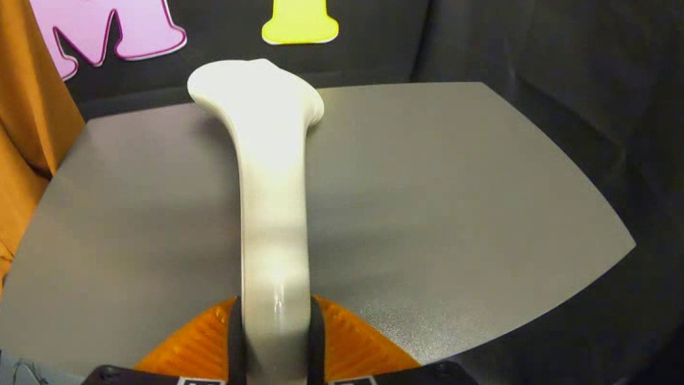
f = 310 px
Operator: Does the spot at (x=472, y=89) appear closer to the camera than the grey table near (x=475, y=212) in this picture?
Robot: nope
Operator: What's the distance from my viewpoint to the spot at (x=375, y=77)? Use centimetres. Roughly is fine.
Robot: ~72 cm
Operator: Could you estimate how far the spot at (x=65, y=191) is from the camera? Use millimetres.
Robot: ~198 mm
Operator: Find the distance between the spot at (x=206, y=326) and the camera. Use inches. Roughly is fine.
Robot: ~4 in
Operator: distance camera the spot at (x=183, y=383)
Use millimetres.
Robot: ~62 mm
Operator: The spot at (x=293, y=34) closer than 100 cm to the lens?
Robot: yep
